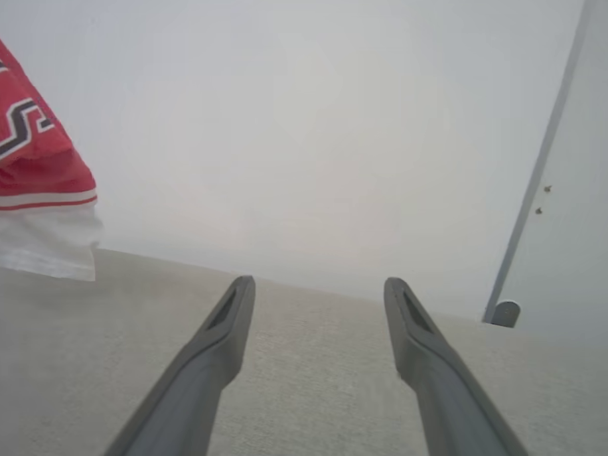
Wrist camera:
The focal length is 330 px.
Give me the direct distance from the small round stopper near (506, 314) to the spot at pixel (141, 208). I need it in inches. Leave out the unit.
29.4

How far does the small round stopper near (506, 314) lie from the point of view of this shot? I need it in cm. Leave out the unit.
59.9

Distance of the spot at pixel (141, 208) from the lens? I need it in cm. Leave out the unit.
67.2

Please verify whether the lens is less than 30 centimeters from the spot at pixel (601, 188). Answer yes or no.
No.

